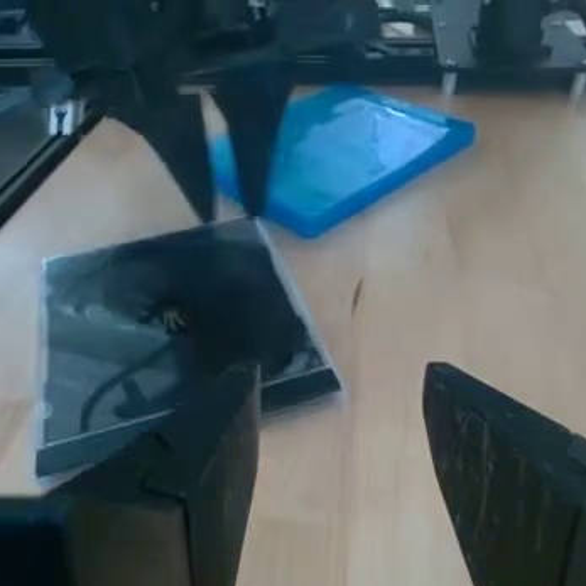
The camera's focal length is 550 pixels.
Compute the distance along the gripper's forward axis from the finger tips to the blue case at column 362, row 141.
Approximately 309 millimetres.
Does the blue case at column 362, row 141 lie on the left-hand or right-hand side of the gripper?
Right.
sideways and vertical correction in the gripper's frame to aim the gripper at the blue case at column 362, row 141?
35 millimetres right, 28 millimetres up.
